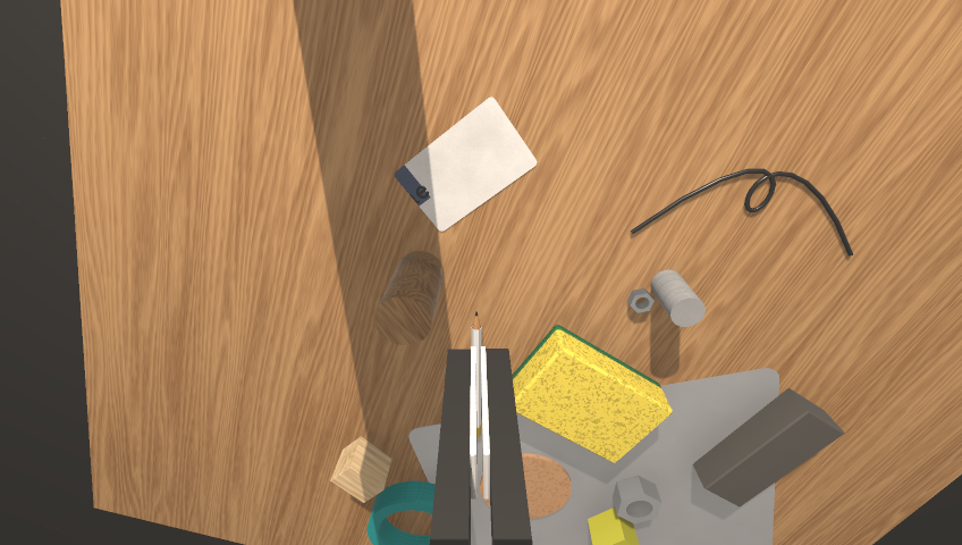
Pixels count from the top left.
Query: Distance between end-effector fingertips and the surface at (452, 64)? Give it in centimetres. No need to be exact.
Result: My estimate: 23cm.
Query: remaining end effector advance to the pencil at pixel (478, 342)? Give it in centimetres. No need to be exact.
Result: 22cm or so.
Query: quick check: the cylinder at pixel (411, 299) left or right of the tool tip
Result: The answer is left.
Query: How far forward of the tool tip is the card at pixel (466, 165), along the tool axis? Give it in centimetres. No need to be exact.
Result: About 23cm.
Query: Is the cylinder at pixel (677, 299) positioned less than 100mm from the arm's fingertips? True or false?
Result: false
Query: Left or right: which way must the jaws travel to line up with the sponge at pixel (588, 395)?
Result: My answer: right.
